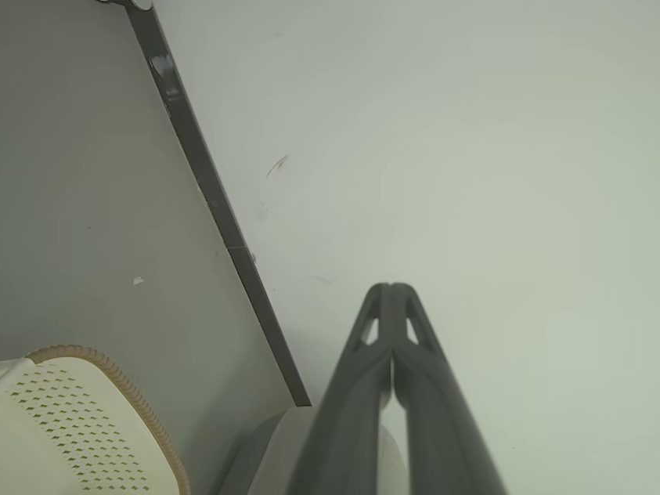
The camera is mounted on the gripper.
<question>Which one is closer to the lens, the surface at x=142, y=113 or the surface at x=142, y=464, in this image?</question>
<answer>surface at x=142, y=464</answer>
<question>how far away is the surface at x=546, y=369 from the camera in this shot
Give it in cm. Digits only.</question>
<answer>81.1</answer>
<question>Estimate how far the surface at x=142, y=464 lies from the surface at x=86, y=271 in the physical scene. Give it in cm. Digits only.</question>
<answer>26.2</answer>
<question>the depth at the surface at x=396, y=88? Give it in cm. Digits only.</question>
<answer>61.7</answer>
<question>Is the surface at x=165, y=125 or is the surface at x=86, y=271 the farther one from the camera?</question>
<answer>surface at x=165, y=125</answer>
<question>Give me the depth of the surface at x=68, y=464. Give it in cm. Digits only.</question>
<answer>48.2</answer>
